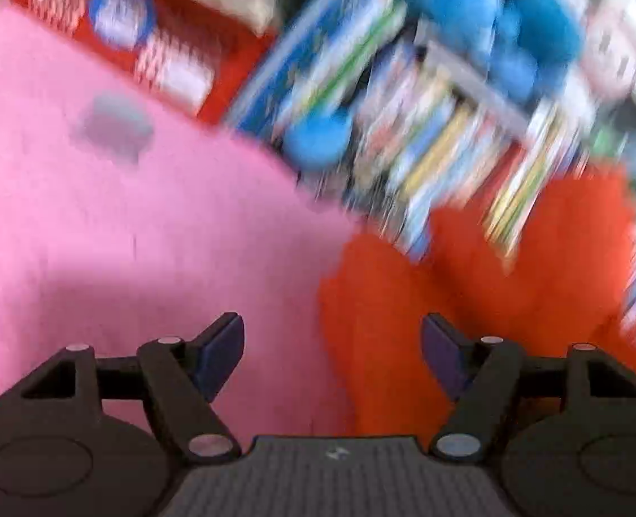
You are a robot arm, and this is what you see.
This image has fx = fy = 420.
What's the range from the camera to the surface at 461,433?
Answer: ~6.5 cm
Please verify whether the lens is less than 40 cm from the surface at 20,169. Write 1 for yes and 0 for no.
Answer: 1
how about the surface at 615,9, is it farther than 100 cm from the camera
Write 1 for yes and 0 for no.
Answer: 0
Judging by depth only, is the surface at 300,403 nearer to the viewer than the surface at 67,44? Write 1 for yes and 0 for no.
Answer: 1
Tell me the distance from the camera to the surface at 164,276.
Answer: ~23.9 cm
